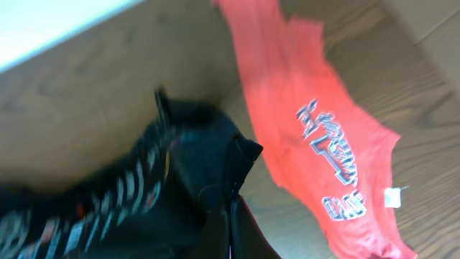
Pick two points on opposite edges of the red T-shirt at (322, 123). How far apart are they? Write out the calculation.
Physical size: about 21.3 cm
Opposite edges: (266, 163), (353, 102)
Size in the image = sqrt((353 - 266)^2 + (163 - 102)^2) = 106 px
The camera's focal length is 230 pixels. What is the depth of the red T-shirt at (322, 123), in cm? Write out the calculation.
Distance from the camera = focal length * physical size / size in the image = 230 * 21.3 / 106 = 46.2 cm
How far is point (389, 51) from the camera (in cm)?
48.1
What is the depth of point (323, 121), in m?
0.461
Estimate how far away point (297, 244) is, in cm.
43.6
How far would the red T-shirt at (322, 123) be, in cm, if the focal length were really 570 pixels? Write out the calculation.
Distance from the camera = focal length * physical size / size in the image = 570 * 21.3 / 106 = 114.5 cm
